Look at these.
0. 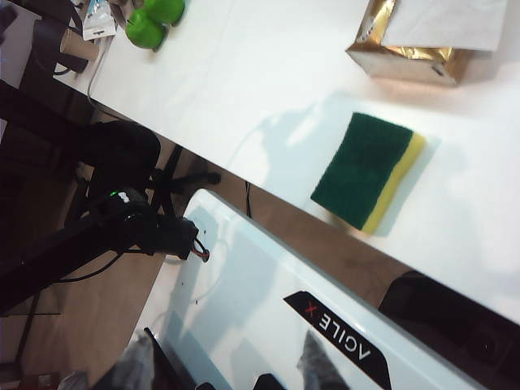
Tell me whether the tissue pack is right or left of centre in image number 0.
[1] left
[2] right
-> [2] right
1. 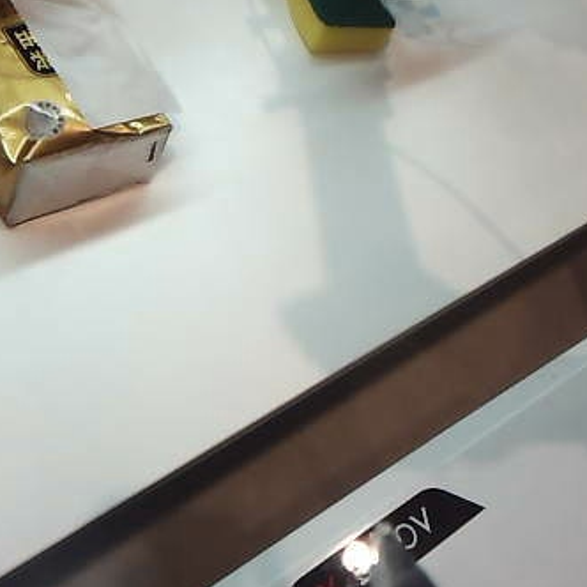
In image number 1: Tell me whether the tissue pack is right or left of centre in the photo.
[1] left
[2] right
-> [1] left
